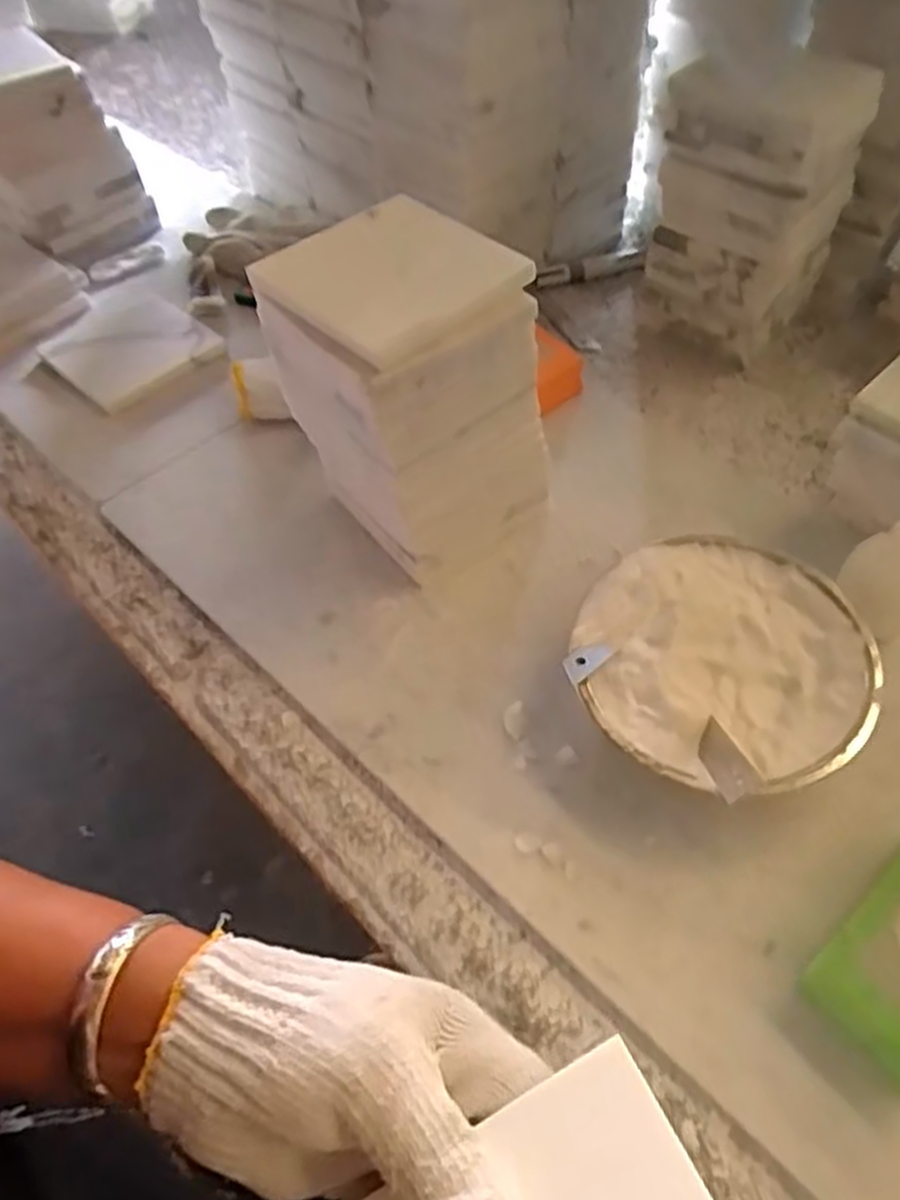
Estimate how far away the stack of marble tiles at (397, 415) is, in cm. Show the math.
Edge pixels: (353, 215), (509, 544)
True size ≈ 20.2 cm
Size in the image = sqrt((509 - 353)^2 + (544 - 215)^2) = 364 px
Focal length ≈ 800 px
Depth = focal length * true size / size in the image = 800 * 20.2 / 364 = 44.4 cm
